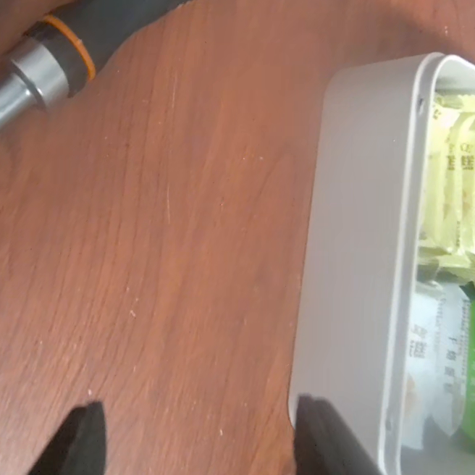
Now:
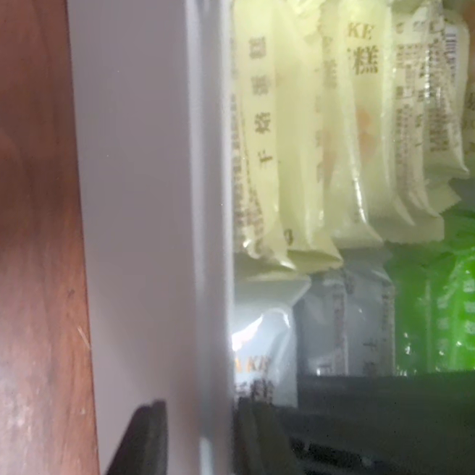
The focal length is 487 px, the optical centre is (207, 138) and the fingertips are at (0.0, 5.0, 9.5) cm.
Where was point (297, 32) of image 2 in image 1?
[440, 137]
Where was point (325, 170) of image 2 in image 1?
[445, 210]
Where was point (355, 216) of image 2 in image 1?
[457, 246]
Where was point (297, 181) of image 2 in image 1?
[434, 210]
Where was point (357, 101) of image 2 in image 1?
[462, 183]
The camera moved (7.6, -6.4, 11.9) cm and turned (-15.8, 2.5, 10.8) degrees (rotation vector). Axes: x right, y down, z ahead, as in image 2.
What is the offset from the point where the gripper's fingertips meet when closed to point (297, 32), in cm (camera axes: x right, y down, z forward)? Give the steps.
Match in image 1: (440, 137)
Lens distortion: small
Without the rotation = (440, 137) rotated by (15.8, -2.5, -10.8) degrees = (408, -43)
Disparity in x = 408 − 297 = 111 px
Pixels from centre = 408 − 207 = 201 px
Depth = (focal length × move right − pixels from centre × move ahead) ÷ disparity = (487 × 7.6 − 201 × 11.9) ÷ 111 = (3701.2 − 2391.9) ÷ 111 = 1309.3 ÷ 111 = 11.8 cm
Right of the camera ≈ 2.2 cm
Down from the camera ≈ -2.4 cm
Offset = (right, down, depth) − fingertips = (2.2, -2.4, 11.8) − (0.0, 5.0, 9.5) = (2.2, -7.4, 2.3) cm
Between the fingers? no
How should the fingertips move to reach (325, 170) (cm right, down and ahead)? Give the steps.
Match in image 1: (445, 210)
Lens distortion: small, but non-square pixels can throw off triangulation
Depth ≈ 14.2 cm
Right of the camera = (x − centre x) × depth ÷ focal length = (325 − 207) × 14.2 ÷ 487 = 3.4 cm
Down from the camera = (y − centre y) × depth ÷ focal length = (170 − 138) × 14.2 ÷ 487 = 0.9 cm
Offset = (right, down, depth) − fingertips = (3.4, 0.9, 14.2) − (0.0, 5.0, 9.5) = (3.4, -4.1, 4.7) cm
Between the fingers? no
